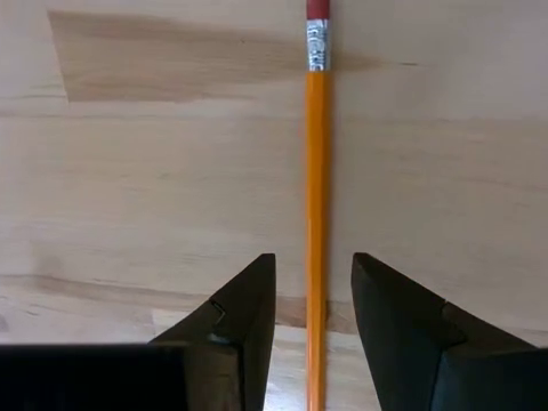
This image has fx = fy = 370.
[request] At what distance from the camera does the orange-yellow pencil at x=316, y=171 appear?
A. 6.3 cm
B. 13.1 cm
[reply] B
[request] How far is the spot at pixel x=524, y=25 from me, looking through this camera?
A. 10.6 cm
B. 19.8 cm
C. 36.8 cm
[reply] A
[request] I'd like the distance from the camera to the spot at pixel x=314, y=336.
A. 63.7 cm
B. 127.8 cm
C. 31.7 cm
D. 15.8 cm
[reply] D
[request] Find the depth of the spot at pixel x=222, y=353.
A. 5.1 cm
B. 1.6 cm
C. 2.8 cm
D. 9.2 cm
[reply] A
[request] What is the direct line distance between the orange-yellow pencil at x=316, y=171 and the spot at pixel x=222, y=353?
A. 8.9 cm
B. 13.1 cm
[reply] A
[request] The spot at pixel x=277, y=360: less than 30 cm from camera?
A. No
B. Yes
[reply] B
